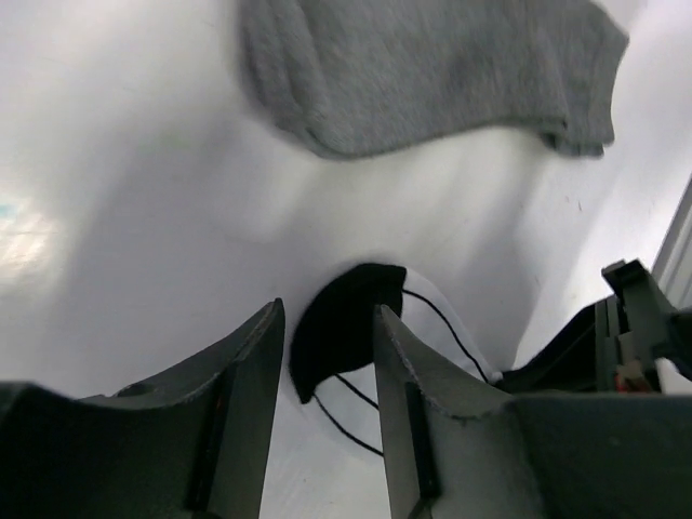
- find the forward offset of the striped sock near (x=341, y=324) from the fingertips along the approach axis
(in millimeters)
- ~17 millimeters.
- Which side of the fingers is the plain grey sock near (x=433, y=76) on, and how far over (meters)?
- 0.044 meters to the right.
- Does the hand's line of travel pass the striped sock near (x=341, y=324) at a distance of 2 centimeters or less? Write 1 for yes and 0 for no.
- 0
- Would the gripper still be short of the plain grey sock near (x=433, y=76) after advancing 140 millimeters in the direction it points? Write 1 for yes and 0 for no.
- 0
